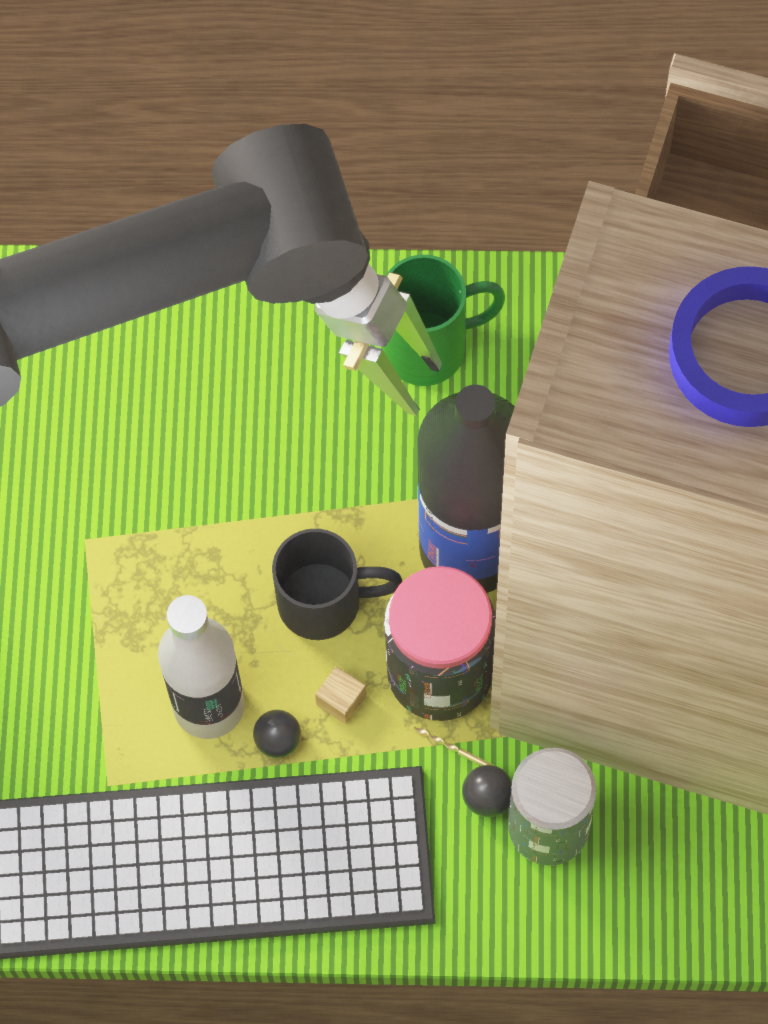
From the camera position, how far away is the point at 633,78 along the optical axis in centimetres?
365.2

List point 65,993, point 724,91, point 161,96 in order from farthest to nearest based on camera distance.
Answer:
point 161,96, point 65,993, point 724,91

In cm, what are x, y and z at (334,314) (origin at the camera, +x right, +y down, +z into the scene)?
(-3.8, -15.1, 226.8)

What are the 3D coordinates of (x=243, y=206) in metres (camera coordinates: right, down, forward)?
(-0.101, -0.220, 2.141)

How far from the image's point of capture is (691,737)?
2.31 m

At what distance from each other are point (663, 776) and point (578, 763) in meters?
0.13

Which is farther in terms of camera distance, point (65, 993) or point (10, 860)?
point (65, 993)

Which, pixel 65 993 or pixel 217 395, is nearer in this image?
pixel 217 395

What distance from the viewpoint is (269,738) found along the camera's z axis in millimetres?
2422

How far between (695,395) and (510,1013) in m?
1.52

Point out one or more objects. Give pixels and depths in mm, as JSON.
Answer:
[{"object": "can", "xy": [551, 806], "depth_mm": 2310}, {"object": "bottle", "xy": [200, 671], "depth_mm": 2316}]

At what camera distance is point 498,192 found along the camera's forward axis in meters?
3.60

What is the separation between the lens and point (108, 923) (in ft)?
7.84

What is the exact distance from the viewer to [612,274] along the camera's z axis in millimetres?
1904

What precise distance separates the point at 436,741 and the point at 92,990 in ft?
3.10

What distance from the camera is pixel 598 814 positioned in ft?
7.98

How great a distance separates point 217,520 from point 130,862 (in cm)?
30.9

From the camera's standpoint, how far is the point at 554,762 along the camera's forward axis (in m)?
2.32
